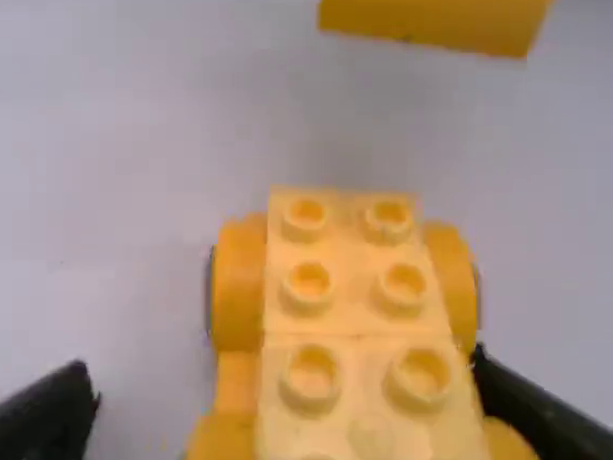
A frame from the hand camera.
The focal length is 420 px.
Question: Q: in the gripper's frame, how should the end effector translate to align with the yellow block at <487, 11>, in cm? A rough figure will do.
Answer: right: 3, up: 8

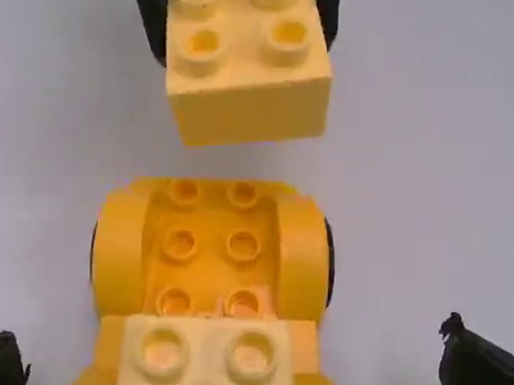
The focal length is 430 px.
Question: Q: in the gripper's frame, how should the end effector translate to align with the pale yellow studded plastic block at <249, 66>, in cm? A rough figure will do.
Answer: right: 0, up: 6

